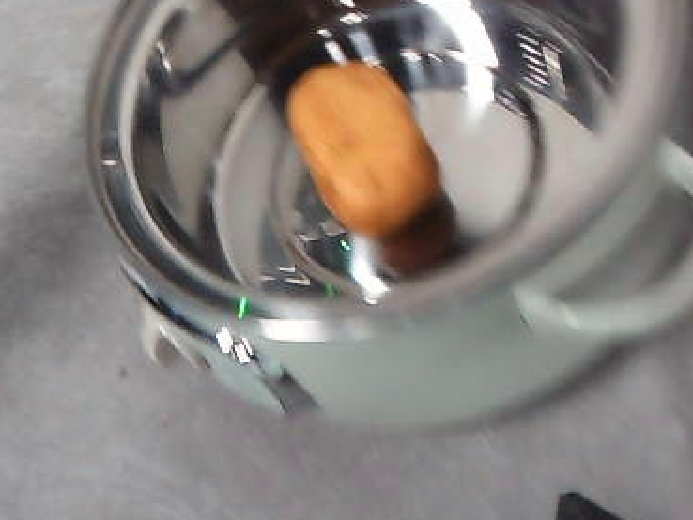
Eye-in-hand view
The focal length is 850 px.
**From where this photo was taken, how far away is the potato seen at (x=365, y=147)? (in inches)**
Roughly 14.2 inches

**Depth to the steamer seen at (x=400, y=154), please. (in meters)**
Roughly 0.359 meters

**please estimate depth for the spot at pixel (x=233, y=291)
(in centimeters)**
Roughly 31.5 centimeters

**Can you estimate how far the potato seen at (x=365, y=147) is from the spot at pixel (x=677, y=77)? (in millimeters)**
Roughly 119 millimeters

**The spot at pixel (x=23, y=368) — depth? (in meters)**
Roughly 0.485 meters

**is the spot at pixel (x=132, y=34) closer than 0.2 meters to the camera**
No

